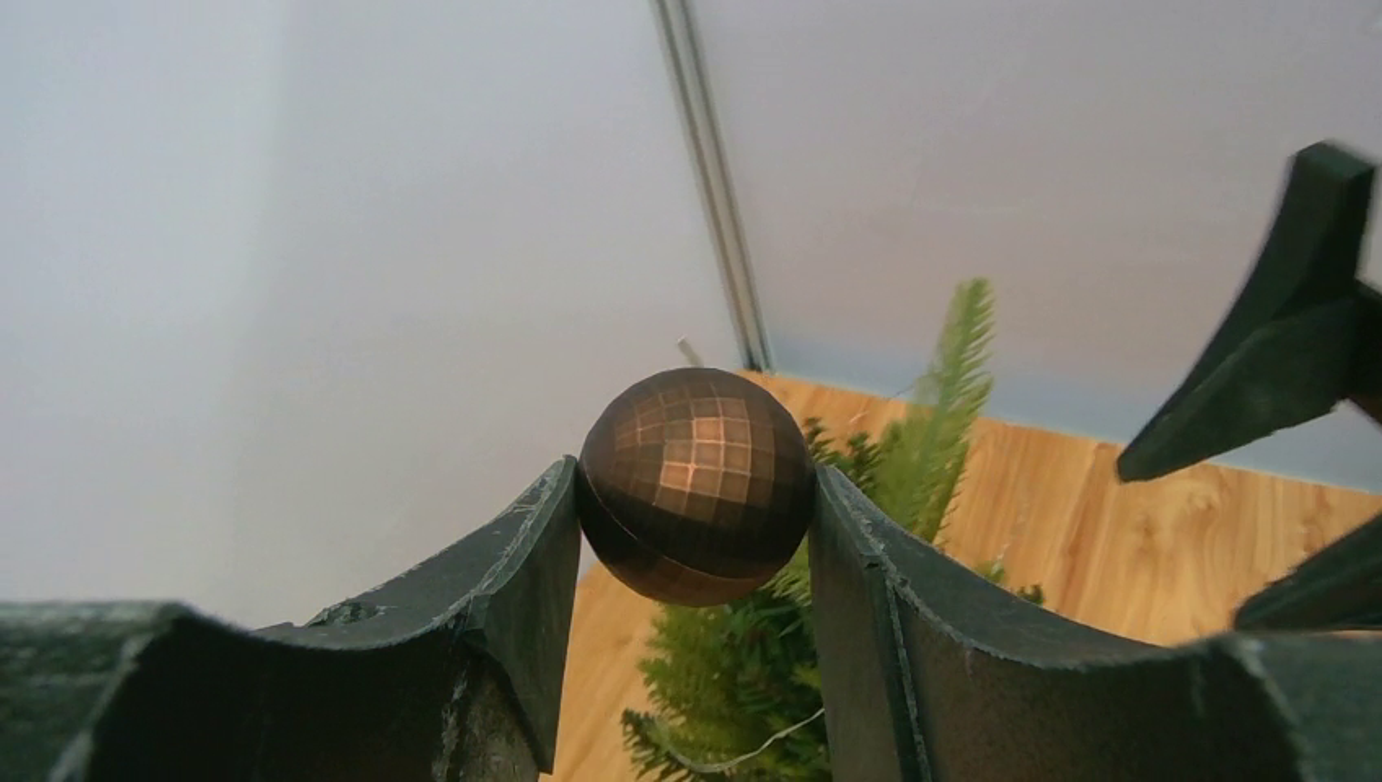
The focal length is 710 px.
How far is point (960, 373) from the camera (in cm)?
24.3
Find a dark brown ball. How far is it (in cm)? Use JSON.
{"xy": [698, 471], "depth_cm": 12.3}
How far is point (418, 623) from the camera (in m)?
0.069
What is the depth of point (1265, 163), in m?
0.546
